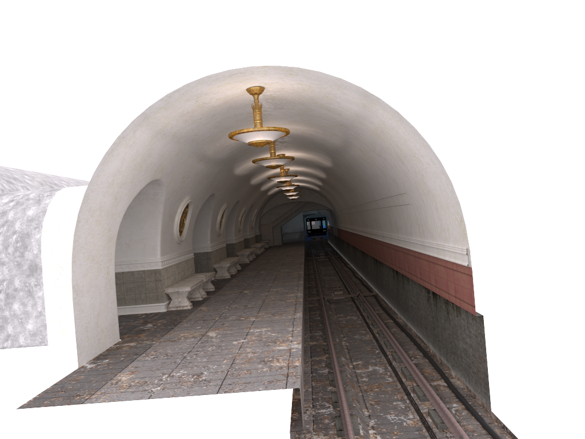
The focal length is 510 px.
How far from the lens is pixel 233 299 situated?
12490 millimetres

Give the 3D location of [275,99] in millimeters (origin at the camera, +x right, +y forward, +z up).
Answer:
(-301, 9049, 2148)

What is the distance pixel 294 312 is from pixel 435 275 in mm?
2815

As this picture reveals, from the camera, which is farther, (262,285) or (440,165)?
(262,285)

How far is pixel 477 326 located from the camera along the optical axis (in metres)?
7.29

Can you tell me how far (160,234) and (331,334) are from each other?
4.62 meters

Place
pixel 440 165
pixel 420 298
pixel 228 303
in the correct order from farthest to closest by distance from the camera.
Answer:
pixel 228 303
pixel 420 298
pixel 440 165

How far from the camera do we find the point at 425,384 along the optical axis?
7656mm

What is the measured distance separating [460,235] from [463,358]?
2197mm

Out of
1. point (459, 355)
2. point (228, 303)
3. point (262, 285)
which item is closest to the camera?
point (459, 355)

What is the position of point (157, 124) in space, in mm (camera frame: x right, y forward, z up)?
(-2109, 7910, 1485)

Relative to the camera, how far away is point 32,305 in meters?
8.83

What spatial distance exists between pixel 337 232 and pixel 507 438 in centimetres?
3097

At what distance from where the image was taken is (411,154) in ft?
26.9

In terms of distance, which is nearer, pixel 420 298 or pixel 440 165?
pixel 440 165

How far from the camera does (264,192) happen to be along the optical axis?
28619 millimetres

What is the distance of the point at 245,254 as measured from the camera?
23.6 metres

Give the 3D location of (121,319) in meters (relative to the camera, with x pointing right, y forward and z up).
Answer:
(-3.68, 10.93, -2.15)

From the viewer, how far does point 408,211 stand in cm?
1056

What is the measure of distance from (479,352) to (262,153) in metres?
9.92

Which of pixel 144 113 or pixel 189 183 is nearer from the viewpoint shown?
pixel 144 113

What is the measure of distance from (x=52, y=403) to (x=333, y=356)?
204 inches

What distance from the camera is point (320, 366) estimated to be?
977cm
